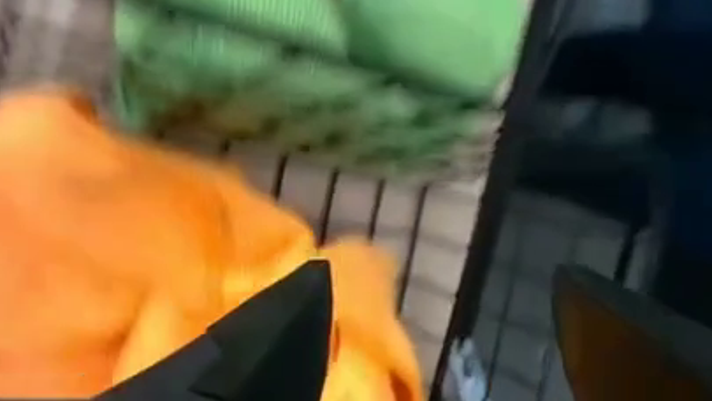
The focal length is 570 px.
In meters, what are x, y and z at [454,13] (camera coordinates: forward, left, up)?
(0.273, -0.048, 0.091)

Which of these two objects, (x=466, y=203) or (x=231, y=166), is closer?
(x=231, y=166)

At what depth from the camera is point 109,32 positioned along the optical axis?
0.229 m

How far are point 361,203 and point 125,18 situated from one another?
0.493ft

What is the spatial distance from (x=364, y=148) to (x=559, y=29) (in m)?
0.178

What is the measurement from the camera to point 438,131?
0.267m

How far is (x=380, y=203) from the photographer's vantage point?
0.311 m

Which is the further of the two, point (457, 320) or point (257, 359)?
point (457, 320)

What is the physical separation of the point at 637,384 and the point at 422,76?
194 mm

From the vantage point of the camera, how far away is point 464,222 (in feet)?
1.134

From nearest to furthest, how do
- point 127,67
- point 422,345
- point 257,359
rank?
point 257,359 < point 127,67 < point 422,345

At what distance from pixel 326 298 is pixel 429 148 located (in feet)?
0.594

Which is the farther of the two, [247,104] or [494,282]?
[494,282]

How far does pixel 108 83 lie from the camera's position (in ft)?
0.760

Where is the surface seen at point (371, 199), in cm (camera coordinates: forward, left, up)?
(30.8, -0.9, 0.1)

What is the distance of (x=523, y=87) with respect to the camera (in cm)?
34.9

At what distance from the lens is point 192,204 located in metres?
0.207

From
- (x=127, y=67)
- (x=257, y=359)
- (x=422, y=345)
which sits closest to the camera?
(x=257, y=359)

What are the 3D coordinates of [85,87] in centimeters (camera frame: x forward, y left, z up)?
(22.8, 10.5, 4.4)

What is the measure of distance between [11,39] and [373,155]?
147 mm

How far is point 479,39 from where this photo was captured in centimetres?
28.3

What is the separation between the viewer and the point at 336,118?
22.8cm

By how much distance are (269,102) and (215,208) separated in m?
0.043
